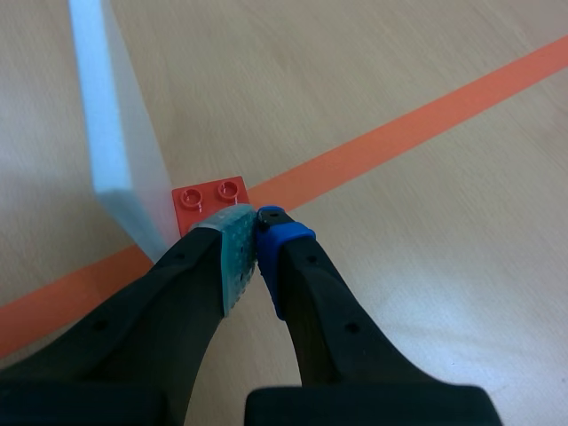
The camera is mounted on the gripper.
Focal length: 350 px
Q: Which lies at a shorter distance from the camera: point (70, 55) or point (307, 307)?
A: Point (307, 307).
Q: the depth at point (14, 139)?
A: 7.2 inches.
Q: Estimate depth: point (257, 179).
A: 7.3 inches.
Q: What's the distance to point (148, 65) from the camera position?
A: 8.2 inches.
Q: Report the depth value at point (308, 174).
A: 7.4 inches.
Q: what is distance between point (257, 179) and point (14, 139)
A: 5.2 inches.
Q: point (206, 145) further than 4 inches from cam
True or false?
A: True.
